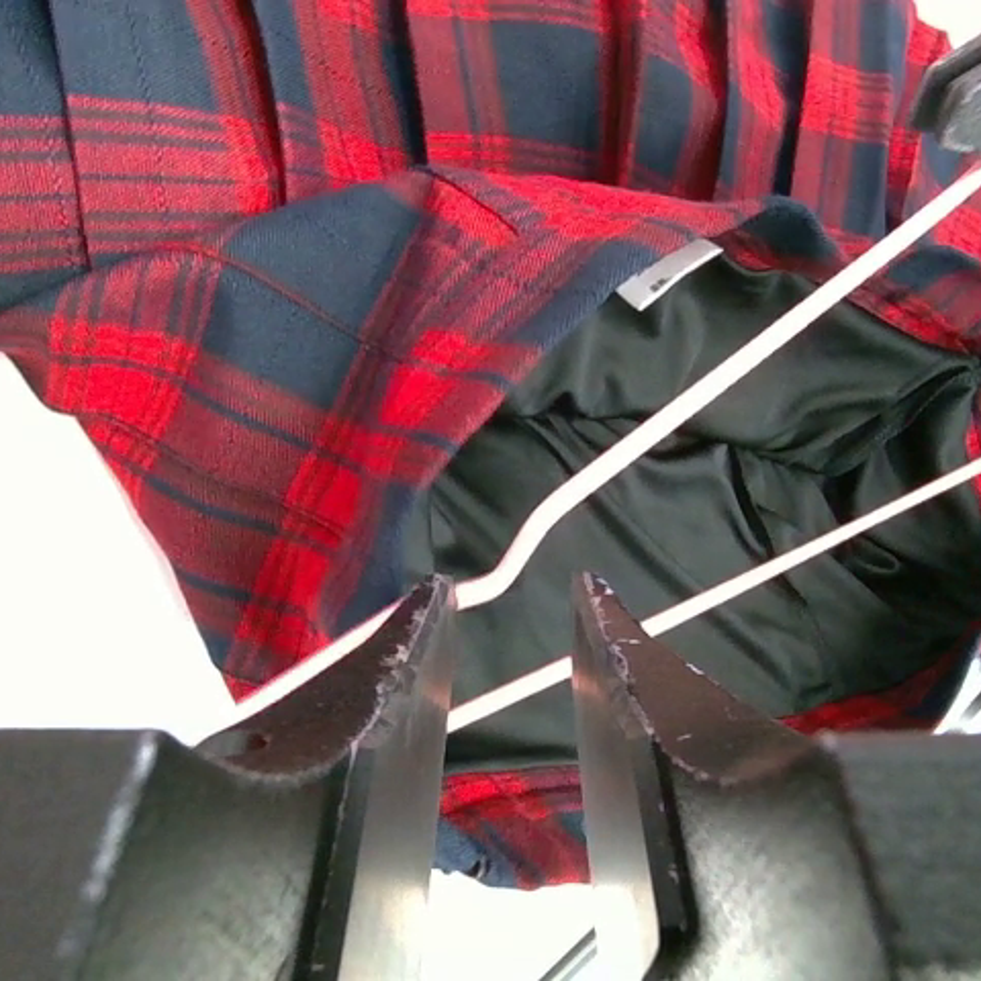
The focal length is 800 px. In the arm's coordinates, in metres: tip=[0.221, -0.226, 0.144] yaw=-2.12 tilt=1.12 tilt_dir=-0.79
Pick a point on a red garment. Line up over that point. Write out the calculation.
Red garment: at (274, 240)
Going straight down, the gripper lands at: (338, 603)
Gap right in the image ~ -0.034 m
Gap up in the image ~ 0.094 m
Image right, in the arm's axes = (cos(yaw), sin(yaw)) = (cos(-2.12), sin(-2.12)) = (-0.522, -0.853)
Image up, in the arm's axes = (-sin(yaw), cos(yaw)) = (0.853, -0.522)
Move = gap right * image right + gap up * image up = -0.034 * (-0.522, -0.853) + 0.094 * (0.853, -0.522) = (0.098, -0.020) m
Target = tip + move = (0.221, -0.226) + (0.098, -0.020) = (0.319, -0.246) m
Length of the move = sqrt(0.098**2 + (-0.020)**2) = 0.100 m
Already lined up (within 0.02 m)? 0.100 >= 0.02, so no
